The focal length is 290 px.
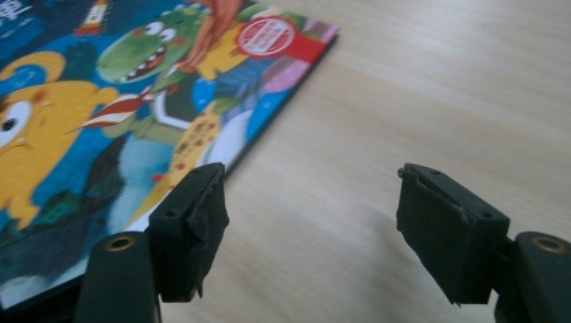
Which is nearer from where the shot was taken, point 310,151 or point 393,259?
point 393,259

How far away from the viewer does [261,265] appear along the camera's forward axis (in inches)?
4.79

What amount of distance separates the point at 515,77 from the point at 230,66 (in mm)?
157

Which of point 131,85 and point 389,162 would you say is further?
point 131,85

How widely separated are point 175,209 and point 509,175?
139 millimetres

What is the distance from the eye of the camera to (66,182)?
0.151 metres

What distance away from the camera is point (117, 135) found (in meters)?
0.162

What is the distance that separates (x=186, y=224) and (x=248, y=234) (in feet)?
0.212

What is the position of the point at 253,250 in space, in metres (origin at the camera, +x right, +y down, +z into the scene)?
(-0.013, 0.038, 0.125)

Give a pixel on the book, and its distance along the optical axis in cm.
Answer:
(100,120), 16.9 cm

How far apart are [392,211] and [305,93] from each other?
7.9 centimetres

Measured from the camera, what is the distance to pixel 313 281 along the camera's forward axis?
0.116m

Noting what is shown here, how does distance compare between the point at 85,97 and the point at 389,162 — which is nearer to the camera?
the point at 389,162

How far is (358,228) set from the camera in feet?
0.410

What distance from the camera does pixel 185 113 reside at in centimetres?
16.4

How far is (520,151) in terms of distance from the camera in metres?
0.134

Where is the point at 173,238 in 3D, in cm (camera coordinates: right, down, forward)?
(-2.5, 1.7, 6.4)

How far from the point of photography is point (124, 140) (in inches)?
6.30
